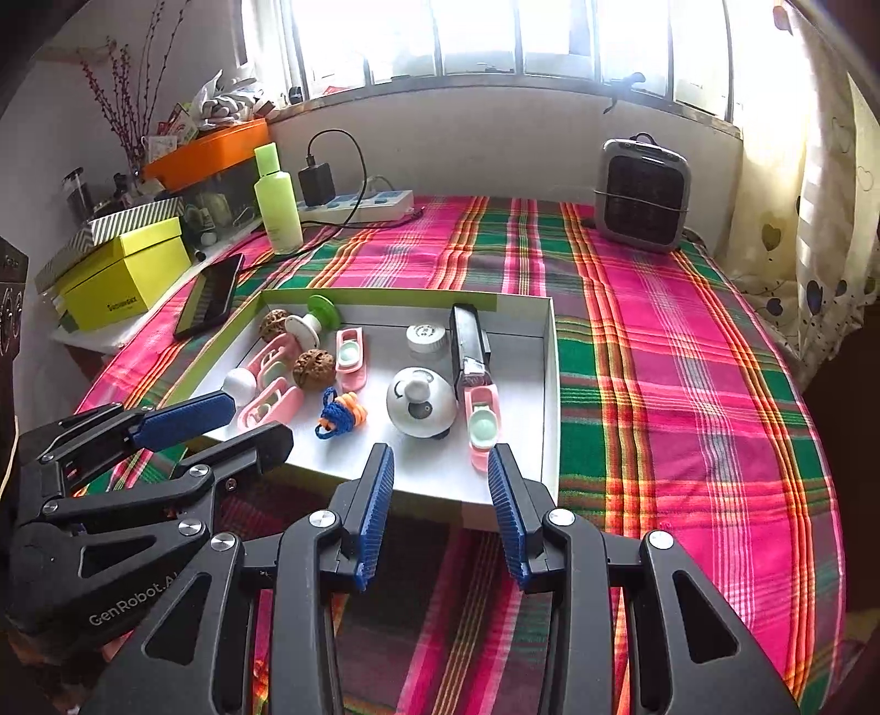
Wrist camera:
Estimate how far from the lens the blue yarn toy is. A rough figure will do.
Roughly 18 centimetres

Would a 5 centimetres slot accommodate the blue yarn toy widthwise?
Yes

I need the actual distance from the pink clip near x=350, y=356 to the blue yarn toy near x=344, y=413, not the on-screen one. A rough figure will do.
Roughly 4 centimetres

